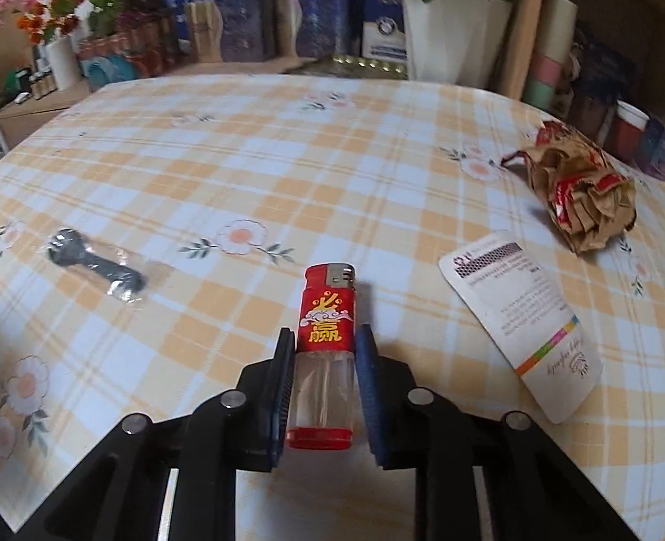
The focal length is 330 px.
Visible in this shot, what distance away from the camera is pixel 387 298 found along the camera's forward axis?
16.7 centimetres

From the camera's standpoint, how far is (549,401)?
0.120 metres

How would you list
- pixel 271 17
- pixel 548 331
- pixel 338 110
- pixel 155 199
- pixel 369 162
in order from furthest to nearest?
pixel 271 17
pixel 338 110
pixel 369 162
pixel 155 199
pixel 548 331

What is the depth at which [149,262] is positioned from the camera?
0.577 ft

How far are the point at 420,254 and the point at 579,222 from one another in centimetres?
12.0

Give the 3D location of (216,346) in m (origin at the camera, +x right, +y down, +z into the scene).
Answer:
(-0.055, 0.037, 0.145)

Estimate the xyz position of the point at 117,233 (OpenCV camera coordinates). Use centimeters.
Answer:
(-15.1, -2.5, 19.2)

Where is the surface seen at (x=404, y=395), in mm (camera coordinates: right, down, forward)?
(20, 35, 84)

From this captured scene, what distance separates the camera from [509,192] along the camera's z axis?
0.238 meters

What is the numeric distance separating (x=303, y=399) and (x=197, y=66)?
0.780m

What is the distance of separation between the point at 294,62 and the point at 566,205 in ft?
1.992

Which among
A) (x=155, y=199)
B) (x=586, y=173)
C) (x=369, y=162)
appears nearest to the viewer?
(x=586, y=173)

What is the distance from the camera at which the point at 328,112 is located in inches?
12.56

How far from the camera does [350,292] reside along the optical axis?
13.9cm

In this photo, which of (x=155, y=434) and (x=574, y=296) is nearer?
(x=155, y=434)

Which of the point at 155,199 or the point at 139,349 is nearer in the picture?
the point at 139,349

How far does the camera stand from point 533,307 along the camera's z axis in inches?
5.83

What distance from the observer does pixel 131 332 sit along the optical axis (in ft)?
0.475

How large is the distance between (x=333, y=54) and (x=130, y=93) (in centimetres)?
41.9

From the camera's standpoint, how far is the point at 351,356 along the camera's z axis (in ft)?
0.403

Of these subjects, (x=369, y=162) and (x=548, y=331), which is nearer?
(x=548, y=331)

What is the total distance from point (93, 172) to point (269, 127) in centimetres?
18.6

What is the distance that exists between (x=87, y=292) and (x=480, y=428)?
209 millimetres
